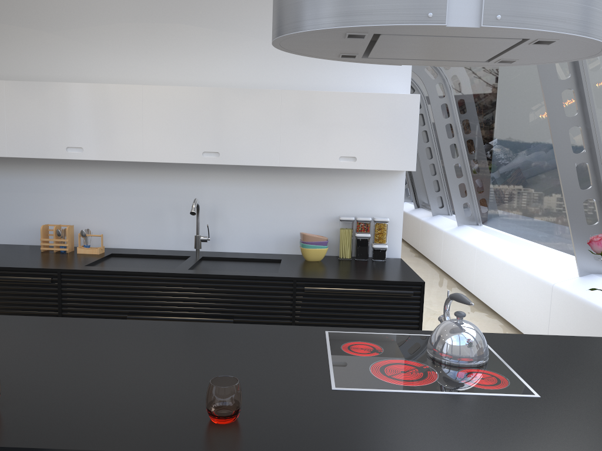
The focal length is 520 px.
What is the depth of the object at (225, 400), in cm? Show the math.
Endpoints: (223, 375), (223, 424)
Real span ≈ 13.0 cm
Apparent span = 424 - 375 = 49 px
Depth = focal length · real span / apparent span = 520 · 13.0 / 49 = 138.0 cm
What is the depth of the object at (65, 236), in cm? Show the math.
Endpoints: (65, 228), (64, 243)
Real span ≈ 11.0 cm
Apparent span = √((65 - 64)² + (243 - 228)²) = 15 px
Depth = focal length · real span / apparent span = 520 · 11.0 / 15 = 381.3 cm
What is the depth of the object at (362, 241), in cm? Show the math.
Endpoints: (340, 236), (387, 236)
Real span ≈ 34.4 cm
Apparent span = 387 - 340 = 47 px
Depth = focal length · real span / apparent span = 520 · 34.4 / 47 = 380.6 cm
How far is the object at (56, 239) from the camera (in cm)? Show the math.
Endpoints: (40, 238), (74, 238)
Real span ≈ 24.1 cm
Apparent span = 74 - 40 = 34 px
Depth = focal length · real span / apparent span = 520 · 24.1 / 34 = 368.6 cm
